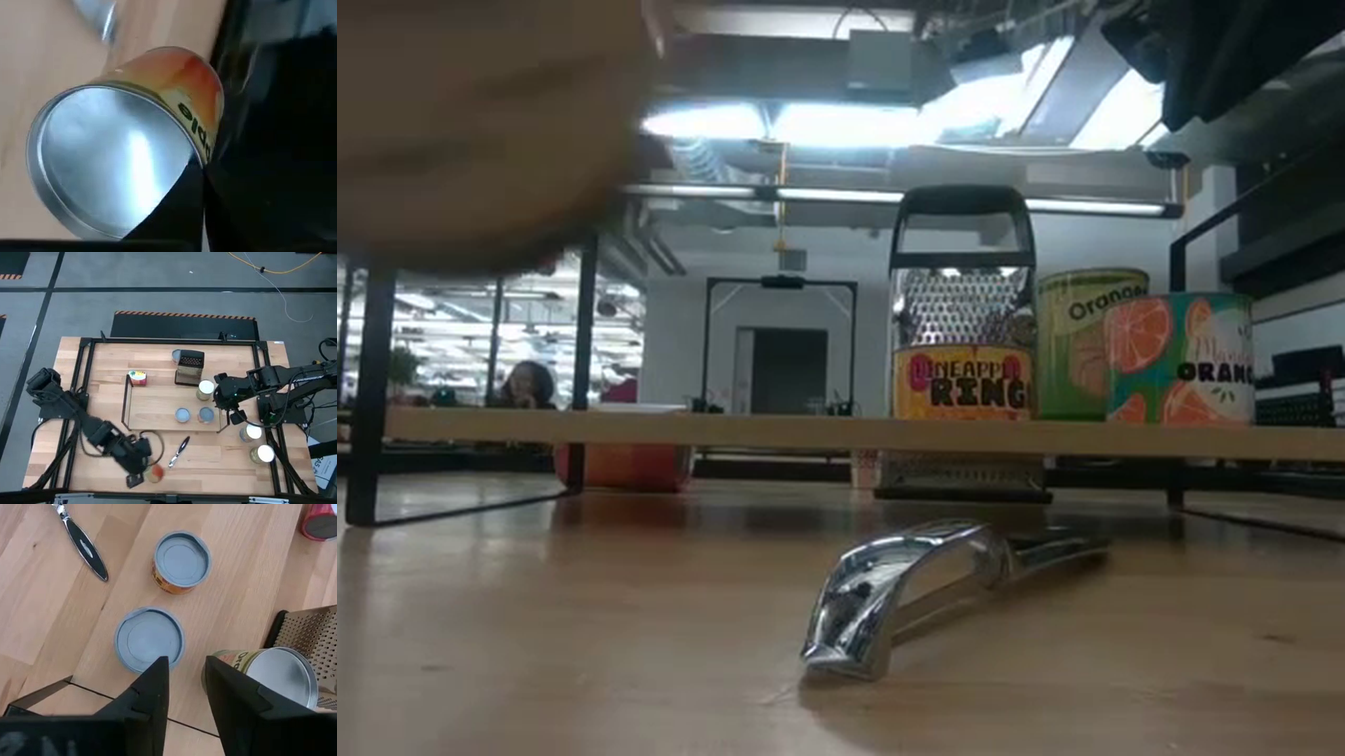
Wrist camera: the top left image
larger camera distance the surface at (x=114, y=126) or the surface at (x=288, y=233) = The surface at (x=114, y=126).
depth reading for the surface at (x=175, y=202) = 7.5cm.
range to the orange-labelled can seen at (x=114, y=156) = 12.2cm.
range to the surface at (x=103, y=200) = 12.5cm.
direct distance the orange-labelled can seen at (x=114, y=156)–the surface at (x=114, y=126) = 1.2cm.
distance from camera to the surface at (x=176, y=138) = 11.7cm.
